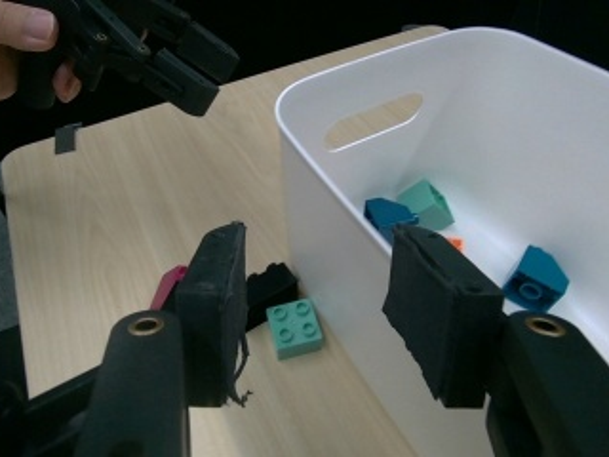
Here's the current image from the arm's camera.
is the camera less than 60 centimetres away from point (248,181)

Yes

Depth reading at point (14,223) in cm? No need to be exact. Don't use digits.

Thirty-six centimetres

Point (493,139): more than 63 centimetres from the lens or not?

No

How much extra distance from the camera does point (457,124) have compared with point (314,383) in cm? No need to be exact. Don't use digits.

Five centimetres

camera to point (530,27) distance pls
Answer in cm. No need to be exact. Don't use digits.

One hundred fifty-eight centimetres

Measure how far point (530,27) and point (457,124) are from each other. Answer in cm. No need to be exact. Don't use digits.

One hundred sixty centimetres

